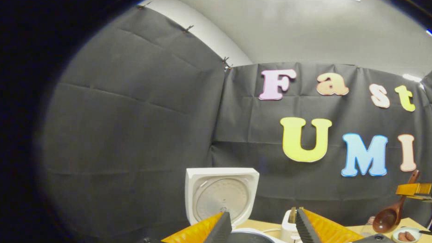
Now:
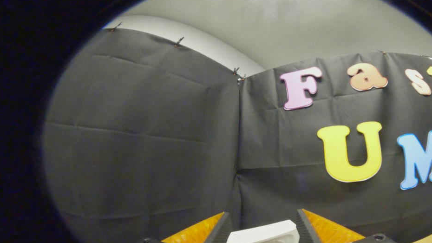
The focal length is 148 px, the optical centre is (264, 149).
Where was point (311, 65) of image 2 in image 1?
[290, 67]
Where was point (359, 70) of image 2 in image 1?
[328, 78]
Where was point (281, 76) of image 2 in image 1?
[263, 72]
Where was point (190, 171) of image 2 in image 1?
[178, 137]
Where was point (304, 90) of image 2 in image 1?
[278, 86]
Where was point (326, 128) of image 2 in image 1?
[288, 118]
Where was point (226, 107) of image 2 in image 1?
[212, 90]
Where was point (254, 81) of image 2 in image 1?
[239, 71]
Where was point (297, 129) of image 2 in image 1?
[265, 116]
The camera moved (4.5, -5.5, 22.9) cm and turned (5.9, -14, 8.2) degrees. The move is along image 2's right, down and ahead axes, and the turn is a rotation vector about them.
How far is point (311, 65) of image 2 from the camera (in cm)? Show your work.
In image 1: (290, 67)
Lens distortion: too large to triangulate
Estimated depth ~ 90.9 cm
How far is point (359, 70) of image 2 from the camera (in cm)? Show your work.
In image 1: (328, 78)
Lens distortion: too large to triangulate
Estimated depth ~ 72.5 cm
